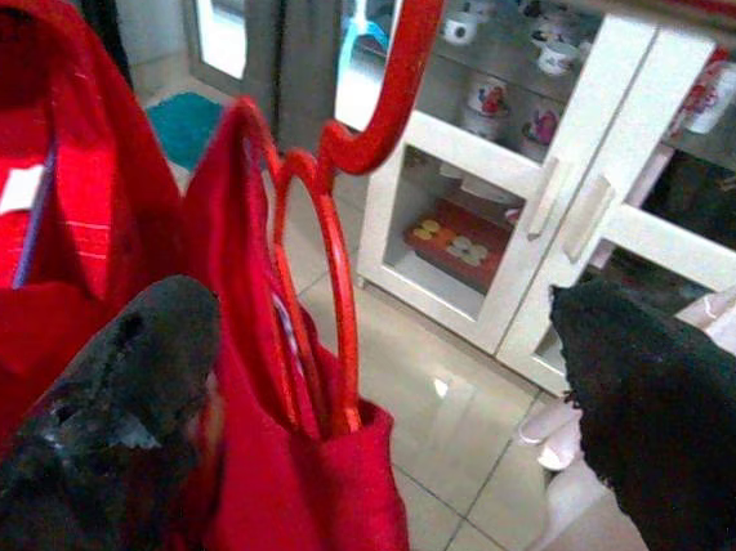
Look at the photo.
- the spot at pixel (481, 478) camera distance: 926 mm
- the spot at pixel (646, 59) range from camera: 608 mm
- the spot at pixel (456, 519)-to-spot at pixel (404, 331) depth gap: 253 mm
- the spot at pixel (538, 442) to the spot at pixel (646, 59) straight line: 664 mm
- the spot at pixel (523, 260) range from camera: 883 mm
